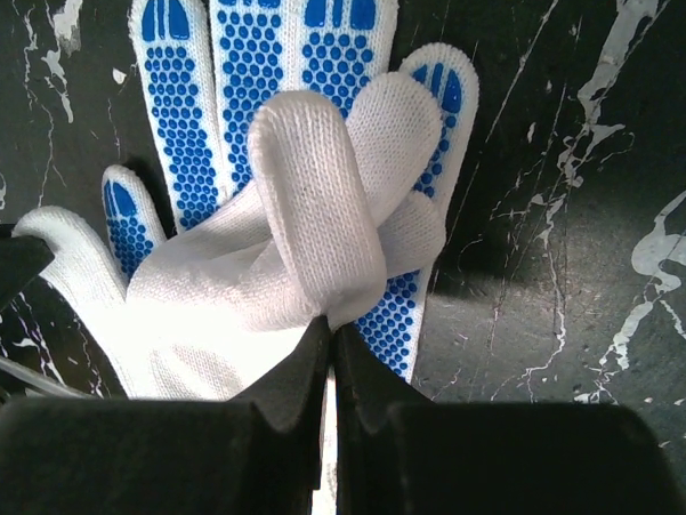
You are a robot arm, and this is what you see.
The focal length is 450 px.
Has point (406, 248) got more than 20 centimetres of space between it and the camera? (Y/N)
N

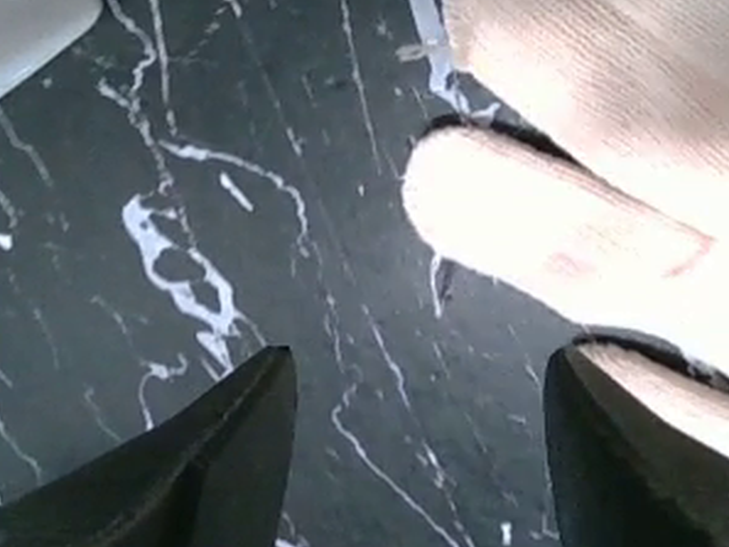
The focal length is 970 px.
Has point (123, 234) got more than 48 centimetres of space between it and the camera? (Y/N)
N

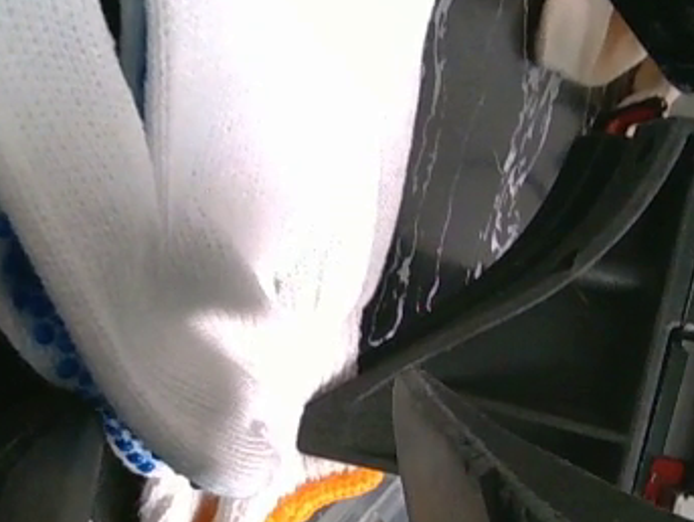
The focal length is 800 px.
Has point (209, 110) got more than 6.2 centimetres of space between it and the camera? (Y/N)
Y

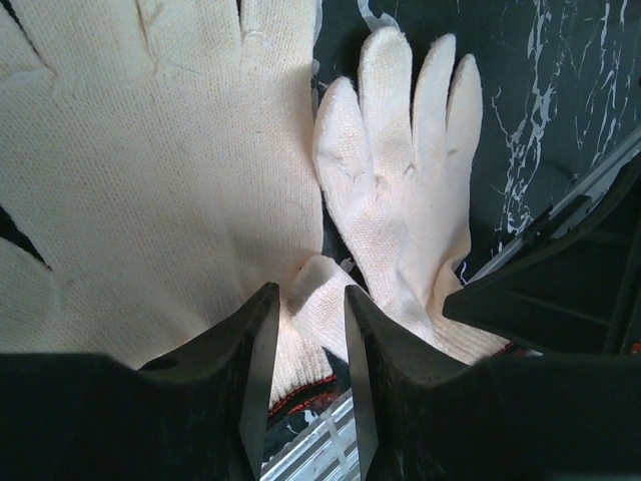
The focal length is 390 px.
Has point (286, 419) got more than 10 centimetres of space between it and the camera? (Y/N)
Y

